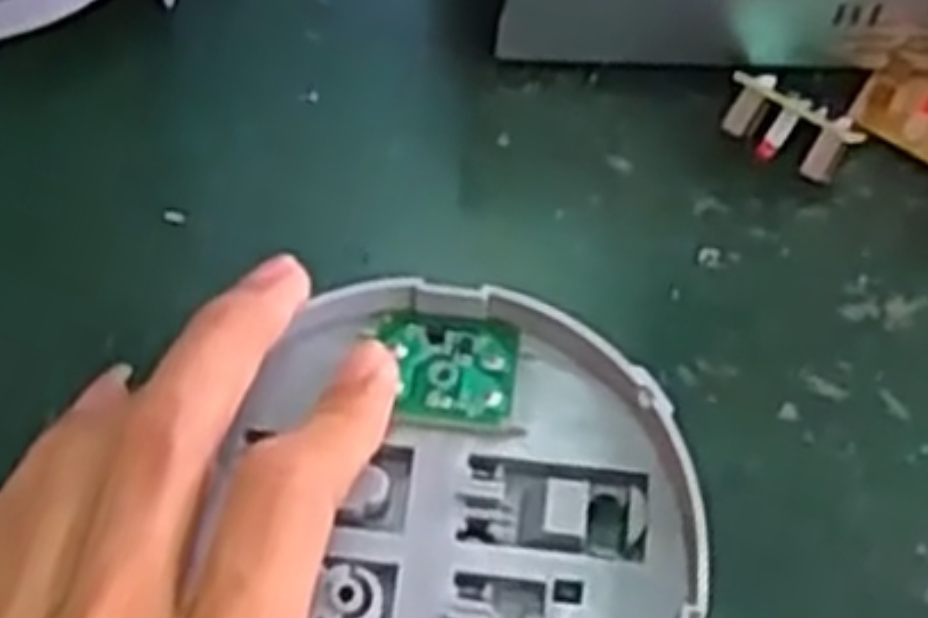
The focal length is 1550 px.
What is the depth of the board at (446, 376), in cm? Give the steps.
Edges: (374, 337), (518, 337)
Physical size ~ 2.9 cm
Apparent size = 518 - 374 = 144 px
Depth = focal length * physical size / apparent size = 1550 * 2.9 / 144 = 31.2 cm
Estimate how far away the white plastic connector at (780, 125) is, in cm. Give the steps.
Edges: (733, 73), (864, 140)
Physical size ~ 3.4 cm
Apparent size = sqrt((864 - 733)**2 + (140 - 73)**2) = 147 px
Depth = focal length * physical size / apparent size = 1550 * 3.4 / 147 = 35.9 cm
